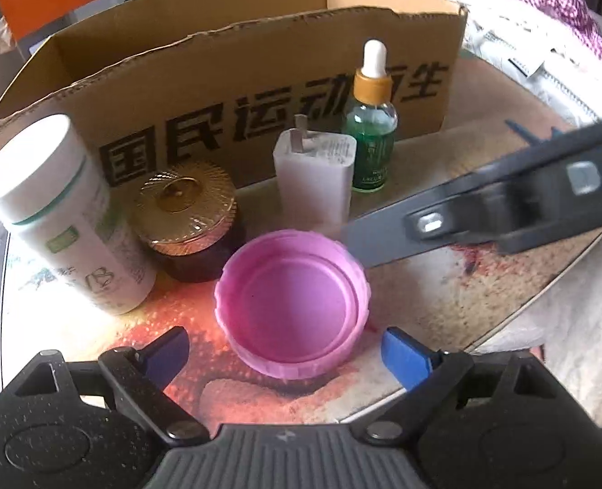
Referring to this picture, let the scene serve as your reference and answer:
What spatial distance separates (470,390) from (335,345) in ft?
0.235

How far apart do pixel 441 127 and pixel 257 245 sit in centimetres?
20.2

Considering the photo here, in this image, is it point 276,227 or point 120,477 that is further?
point 276,227

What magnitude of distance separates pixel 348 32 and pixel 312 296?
0.145 meters

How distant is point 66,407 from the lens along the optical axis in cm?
5.5

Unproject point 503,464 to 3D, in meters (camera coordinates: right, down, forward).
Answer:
(0.038, 0.040, 0.045)

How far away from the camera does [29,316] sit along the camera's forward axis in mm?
180

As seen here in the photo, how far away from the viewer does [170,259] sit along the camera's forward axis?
17.0cm

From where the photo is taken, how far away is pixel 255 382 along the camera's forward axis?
15.8 cm

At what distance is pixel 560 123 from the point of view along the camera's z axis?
295mm

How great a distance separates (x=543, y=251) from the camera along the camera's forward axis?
0.639 ft

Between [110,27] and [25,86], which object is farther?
[110,27]

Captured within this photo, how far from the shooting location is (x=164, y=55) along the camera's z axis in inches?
5.31

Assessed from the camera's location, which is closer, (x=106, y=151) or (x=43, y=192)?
(x=43, y=192)

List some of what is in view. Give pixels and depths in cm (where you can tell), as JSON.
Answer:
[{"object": "pink plastic lid", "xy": [292, 305], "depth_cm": 15.8}, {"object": "ribbed gold lid", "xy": [187, 224], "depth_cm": 16.2}, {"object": "open cardboard box", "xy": [236, 92], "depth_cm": 17.1}, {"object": "white plug adapter", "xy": [314, 179], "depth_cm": 18.5}, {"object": "white cylindrical bottle", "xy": [69, 214], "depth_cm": 11.8}, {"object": "green glass dropper bottle", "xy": [370, 123]}]

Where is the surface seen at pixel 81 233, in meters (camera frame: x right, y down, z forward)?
(-0.097, -0.005, 0.127)

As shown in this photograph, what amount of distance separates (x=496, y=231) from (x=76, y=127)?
0.189 meters

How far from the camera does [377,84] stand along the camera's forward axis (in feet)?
0.542
